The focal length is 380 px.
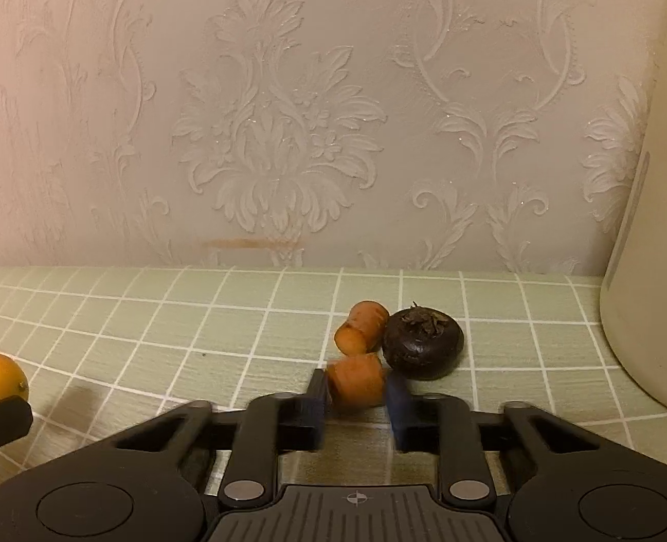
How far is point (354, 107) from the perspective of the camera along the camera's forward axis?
0.678ft

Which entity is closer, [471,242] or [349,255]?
[471,242]

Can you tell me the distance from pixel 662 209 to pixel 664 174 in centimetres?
1.6

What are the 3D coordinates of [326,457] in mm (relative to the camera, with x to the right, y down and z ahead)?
(-3, 77, 146)

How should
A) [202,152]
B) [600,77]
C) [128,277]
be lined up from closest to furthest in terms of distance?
[600,77] < [202,152] < [128,277]

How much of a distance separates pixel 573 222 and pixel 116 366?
301 millimetres

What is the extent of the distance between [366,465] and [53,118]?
0.32 m

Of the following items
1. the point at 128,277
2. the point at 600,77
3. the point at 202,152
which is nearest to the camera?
the point at 600,77

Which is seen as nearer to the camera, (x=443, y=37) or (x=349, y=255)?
(x=443, y=37)

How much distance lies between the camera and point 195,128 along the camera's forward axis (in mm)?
227

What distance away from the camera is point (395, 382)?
0.12 m

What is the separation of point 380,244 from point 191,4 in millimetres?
200

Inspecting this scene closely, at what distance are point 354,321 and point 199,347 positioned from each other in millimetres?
88

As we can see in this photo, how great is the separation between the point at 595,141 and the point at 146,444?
26.0 centimetres

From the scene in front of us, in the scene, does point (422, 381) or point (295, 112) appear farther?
point (295, 112)

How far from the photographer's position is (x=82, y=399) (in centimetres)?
17.5

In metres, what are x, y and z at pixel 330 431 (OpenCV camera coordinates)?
(-0.002, 0.068, 0.155)

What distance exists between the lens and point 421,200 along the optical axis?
0.766 feet

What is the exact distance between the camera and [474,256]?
0.819ft

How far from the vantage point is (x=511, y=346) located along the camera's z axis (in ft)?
0.60

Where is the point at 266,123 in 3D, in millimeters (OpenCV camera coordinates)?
(-41, -90, 220)

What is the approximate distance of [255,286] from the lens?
241mm

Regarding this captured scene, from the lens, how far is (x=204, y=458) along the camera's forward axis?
74 millimetres
